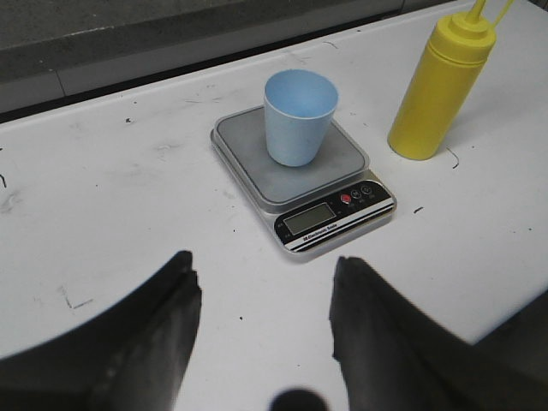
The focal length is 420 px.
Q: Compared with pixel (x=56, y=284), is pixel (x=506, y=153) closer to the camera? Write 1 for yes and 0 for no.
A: 0
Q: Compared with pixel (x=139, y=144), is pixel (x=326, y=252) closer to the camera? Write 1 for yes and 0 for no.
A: 1
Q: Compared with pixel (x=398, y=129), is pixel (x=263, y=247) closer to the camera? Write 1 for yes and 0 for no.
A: 1
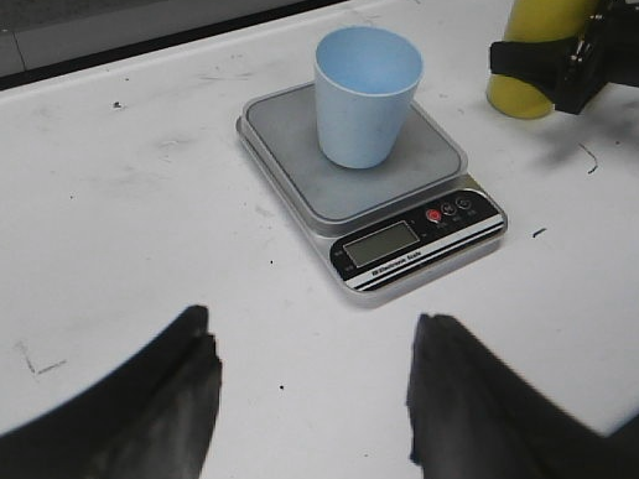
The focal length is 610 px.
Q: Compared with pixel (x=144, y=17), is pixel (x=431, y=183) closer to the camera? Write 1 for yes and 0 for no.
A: 1
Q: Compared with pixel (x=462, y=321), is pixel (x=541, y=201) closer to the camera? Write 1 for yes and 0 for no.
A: 0
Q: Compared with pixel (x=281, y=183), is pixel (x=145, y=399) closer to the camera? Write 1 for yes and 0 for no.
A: 1
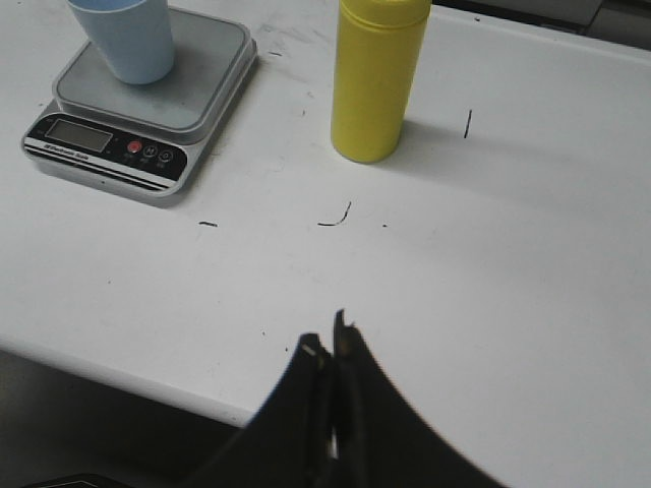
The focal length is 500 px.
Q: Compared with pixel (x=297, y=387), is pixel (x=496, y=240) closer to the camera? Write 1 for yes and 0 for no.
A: 0
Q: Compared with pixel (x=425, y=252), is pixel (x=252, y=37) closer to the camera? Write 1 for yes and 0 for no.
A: 0
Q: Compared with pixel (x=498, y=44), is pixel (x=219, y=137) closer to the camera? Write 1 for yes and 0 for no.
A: 1
